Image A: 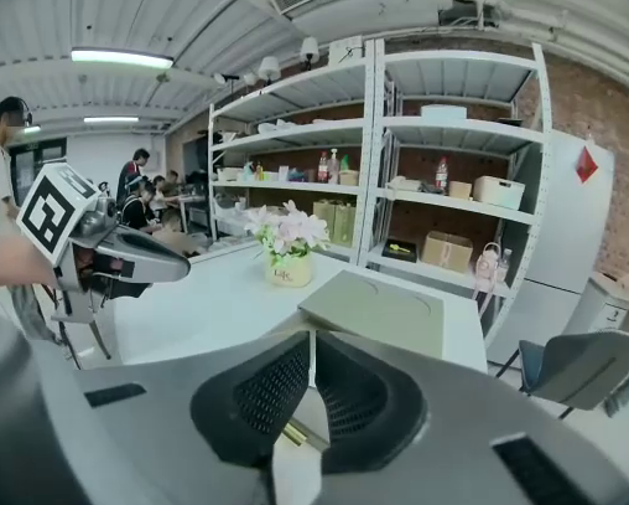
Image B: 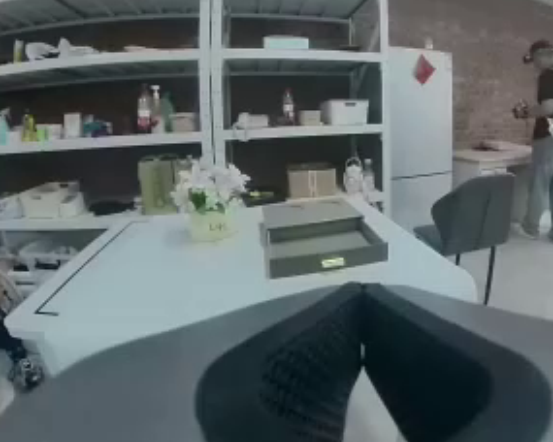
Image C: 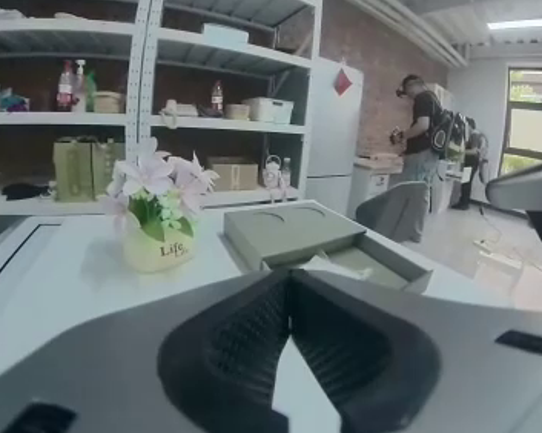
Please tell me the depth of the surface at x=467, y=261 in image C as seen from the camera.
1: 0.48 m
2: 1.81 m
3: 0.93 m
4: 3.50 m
2
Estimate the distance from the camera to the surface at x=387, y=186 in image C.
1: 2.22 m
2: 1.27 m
1
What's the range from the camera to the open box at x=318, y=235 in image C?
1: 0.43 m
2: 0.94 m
1
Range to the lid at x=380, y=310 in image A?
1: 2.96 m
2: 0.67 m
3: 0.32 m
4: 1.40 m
3
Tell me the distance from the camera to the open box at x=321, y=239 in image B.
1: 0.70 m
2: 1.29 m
1
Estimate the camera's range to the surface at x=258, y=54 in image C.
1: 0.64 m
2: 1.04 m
2
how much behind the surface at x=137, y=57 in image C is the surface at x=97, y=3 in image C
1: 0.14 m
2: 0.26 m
1
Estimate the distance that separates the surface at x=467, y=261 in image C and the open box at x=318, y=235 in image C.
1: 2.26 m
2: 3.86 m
1
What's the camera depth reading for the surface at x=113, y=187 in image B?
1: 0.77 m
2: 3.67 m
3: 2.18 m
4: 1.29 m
3
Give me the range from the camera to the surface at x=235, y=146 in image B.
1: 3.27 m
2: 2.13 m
2
